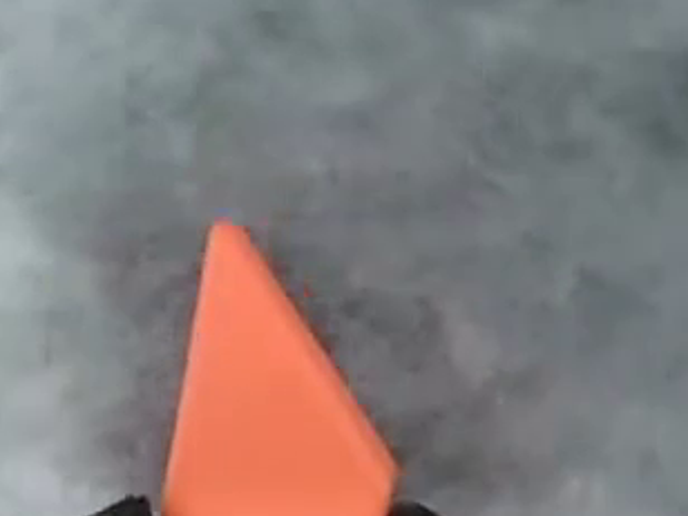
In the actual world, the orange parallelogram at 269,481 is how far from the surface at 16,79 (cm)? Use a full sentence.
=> Measured in 3D, the distance from the orange parallelogram at 269,481 to the surface at 16,79 is 5.6 centimeters.
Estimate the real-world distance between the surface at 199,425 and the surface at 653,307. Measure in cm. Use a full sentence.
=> The surface at 199,425 and the surface at 653,307 are 5.5 centimeters apart.
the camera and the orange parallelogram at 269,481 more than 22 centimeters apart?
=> no
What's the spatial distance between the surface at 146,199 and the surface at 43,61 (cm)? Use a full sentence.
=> The 3D distance between the surface at 146,199 and the surface at 43,61 comes to 2.0 centimeters.
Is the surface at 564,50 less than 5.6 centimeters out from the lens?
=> no
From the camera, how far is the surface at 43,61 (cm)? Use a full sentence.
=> From where the picture was taken, the surface at 43,61 is about 11.9 centimeters away.
